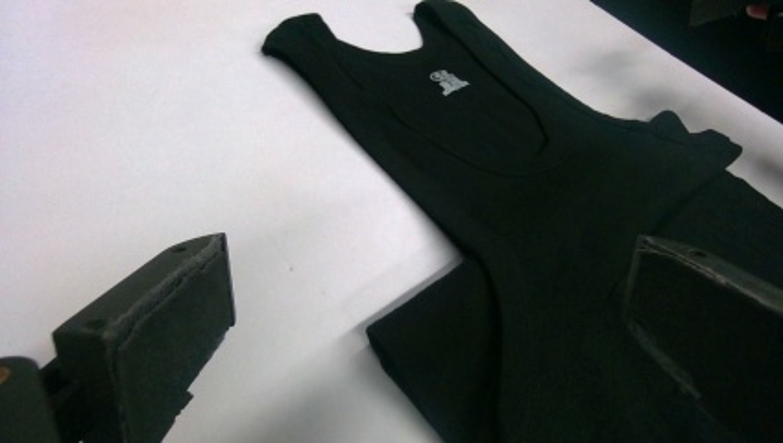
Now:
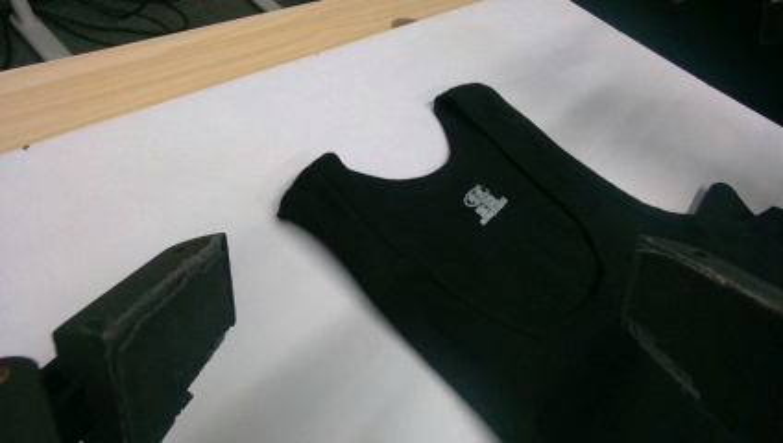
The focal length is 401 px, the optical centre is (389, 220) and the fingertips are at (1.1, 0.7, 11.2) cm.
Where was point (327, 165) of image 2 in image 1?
[311, 23]
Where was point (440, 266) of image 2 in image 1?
[402, 110]
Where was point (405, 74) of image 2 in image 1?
out of view
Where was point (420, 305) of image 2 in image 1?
[380, 129]
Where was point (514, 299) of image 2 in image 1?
[465, 144]
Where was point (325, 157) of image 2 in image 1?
[310, 17]
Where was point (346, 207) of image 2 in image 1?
[324, 53]
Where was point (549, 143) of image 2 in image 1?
[512, 54]
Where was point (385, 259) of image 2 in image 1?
[353, 93]
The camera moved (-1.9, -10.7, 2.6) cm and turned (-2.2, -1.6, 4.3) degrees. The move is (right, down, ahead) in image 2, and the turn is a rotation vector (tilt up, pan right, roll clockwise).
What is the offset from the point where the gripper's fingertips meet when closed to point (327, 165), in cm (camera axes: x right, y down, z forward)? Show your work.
Same point in image 1: (311, 23)
Lens distortion: small
With the camera's turn undone = (311, 23) rotated by (2.2, 1.6, -4.3) degrees = (306, 11)
Parallax in y = 11 - 165 = -154 px
Pixels from centre = 11 - 220 = -209 px
Depth = (focal length × move down - pixels from centre × move ahead) / parallax = (401 × (-10.7) - (-209) × 2.6) / (-154) = (-4290.7 - (-543.4)) / (-154) = -3747.3 / (-154) = 24.3 cm
Right of the camera = (x - centre x) × depth / focal length = (327 - 389) × 24.3 / 401 = -3.8 cm
Down from the camera = (y - centre y) × depth / focal length = (165 - 220) × 24.3 / 401 = -3.3 cm
Offset = (right, down, depth) - fingertips = (-3.8, -3.3, 24.3) - (1.1, 0.7, 11.2) = (-4.9, -4.0, 13.1) cm
Between the fingers? no
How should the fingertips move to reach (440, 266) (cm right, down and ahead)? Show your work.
Same point in image 1: (402, 110)
Lens distortion: small
With the camera's turn undone = (402, 110) rotated by (2.2, 1.6, -4.3) degrees = (404, 92)
Parallax in y = 92 - 266 = -174 px
Pixels from centre = 92 - 220 = -128 px
Depth = (focal length × move down - pixels from centre × move ahead) / parallax = (401 × (-10.7) - (-128) × 2.6) / (-174) = (-4290.7 - (-332.8)) / (-174) = -3957.9 / (-174) = 22.7 cm
Right of the camera = (x - centre x) × depth / focal length = (440 - 389) × 22.7 / 401 = 2.9 cm
Down from the camera = (y - centre y) × depth / focal length = (266 - 220) × 22.7 / 401 = 2.6 cm
Offset = (right, down, depth) - fingertips = (2.9, 2.6, 22.7) - (1.1, 0.7, 11.2) = (1.8, 1.9, 11.5) cm
Between the fingers? no
